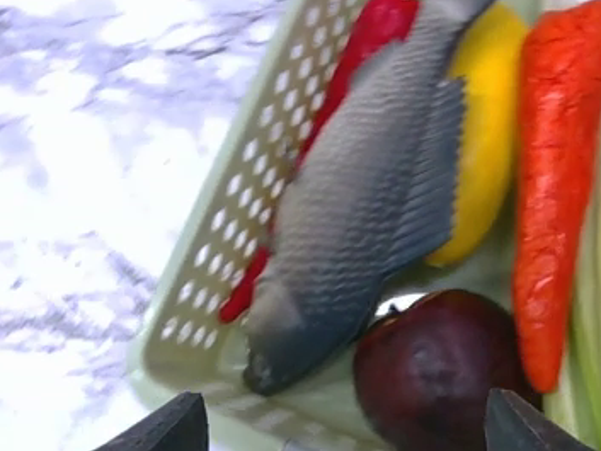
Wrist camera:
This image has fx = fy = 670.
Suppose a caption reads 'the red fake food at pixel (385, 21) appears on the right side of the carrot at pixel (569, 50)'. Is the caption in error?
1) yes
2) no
1
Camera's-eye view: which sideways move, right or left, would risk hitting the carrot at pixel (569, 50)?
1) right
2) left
1
